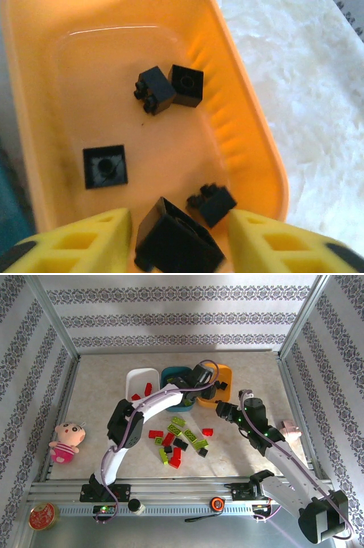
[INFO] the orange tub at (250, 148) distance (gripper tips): 0.12 m.
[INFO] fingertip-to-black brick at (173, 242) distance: 0.01 m.
